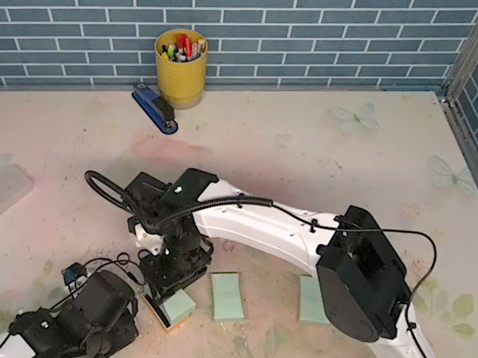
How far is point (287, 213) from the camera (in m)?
0.604
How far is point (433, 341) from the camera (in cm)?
86.3
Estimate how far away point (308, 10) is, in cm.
110.1
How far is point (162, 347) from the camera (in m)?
0.853
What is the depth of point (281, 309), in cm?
89.8
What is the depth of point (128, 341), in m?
0.756
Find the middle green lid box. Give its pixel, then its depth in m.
(227, 290), 0.892 m
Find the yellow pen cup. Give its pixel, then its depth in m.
(181, 54), 1.137 m
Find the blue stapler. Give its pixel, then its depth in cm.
(161, 112), 113.2 cm
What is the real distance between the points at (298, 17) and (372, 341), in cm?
74.0
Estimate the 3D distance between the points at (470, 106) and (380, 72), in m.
0.223
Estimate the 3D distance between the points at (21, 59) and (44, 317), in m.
0.740
